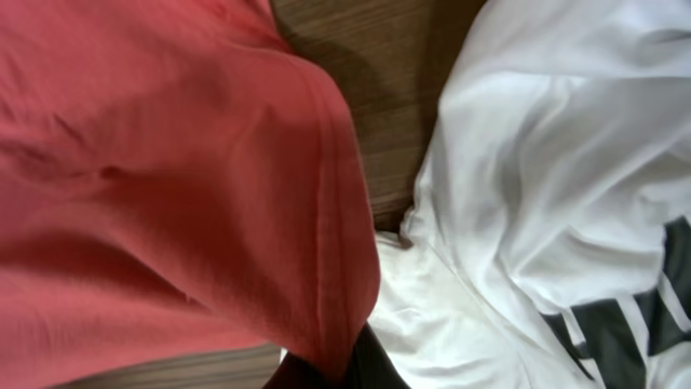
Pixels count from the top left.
What's the 3D distance the surface at column 49, row 37 to the surface at column 172, row 51?
Answer:
5.8 cm
which is nearer, the surface at column 534, row 320 or the surface at column 172, row 51
Answer:
the surface at column 172, row 51
Checking: how far is the surface at column 260, row 50 from the surface at column 427, row 283?
Answer:
15.4 cm
I need to know if the surface at column 510, row 206 is closer than 8 cm to the camera. Return a boolean.
Answer:
false
Let me know the depth of the surface at column 465, row 28.
Answer:
15.4 cm
